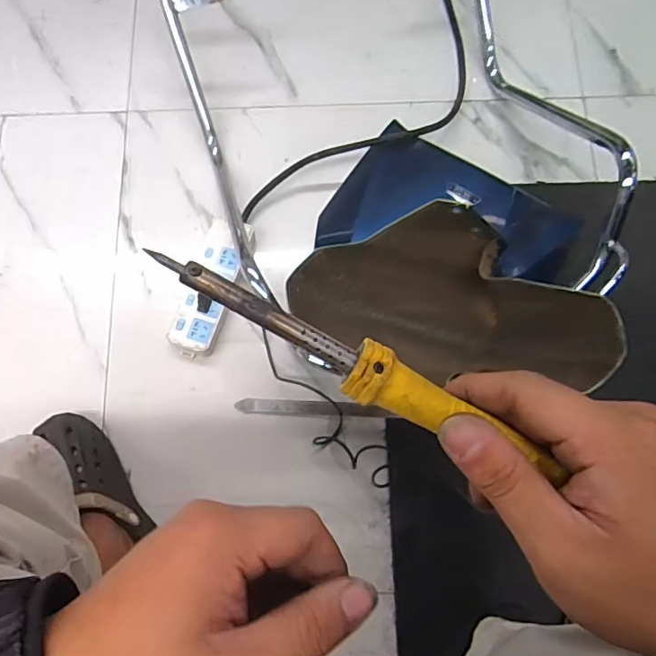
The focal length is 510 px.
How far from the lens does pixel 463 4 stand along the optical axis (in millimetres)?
965

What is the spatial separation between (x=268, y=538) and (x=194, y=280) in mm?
114

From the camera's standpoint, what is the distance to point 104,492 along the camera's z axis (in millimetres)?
646

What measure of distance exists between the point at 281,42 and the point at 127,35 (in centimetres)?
28.2

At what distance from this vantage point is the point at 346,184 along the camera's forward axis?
0.845m

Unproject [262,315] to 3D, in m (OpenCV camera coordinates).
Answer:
(-0.029, -0.005, 0.222)

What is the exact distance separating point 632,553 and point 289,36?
100.3 cm

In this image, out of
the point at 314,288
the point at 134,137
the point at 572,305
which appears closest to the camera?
the point at 572,305

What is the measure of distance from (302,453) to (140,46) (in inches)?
30.68

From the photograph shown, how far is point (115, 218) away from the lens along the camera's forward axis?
843 mm

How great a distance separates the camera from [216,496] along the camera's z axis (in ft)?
2.456

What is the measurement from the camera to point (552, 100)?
90.3 cm

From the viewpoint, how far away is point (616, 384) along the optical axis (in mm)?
992

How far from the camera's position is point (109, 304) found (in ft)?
2.635

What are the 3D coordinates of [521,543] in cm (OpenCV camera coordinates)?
(7.6, 8.6, 20.3)

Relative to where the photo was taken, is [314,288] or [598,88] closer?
[314,288]

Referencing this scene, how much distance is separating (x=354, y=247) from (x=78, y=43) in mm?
694

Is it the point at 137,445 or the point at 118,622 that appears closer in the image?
the point at 118,622

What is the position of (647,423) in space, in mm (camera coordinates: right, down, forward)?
(117, 36, 197)

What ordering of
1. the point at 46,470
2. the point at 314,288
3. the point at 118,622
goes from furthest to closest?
the point at 314,288, the point at 46,470, the point at 118,622

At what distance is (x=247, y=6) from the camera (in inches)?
38.80

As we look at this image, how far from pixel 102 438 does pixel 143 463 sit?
0.252 feet

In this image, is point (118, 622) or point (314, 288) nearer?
point (118, 622)
